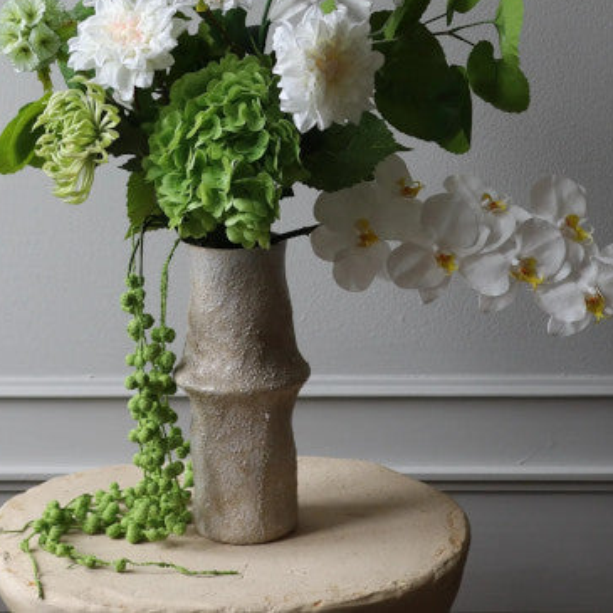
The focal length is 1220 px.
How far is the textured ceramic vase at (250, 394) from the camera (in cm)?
132.4
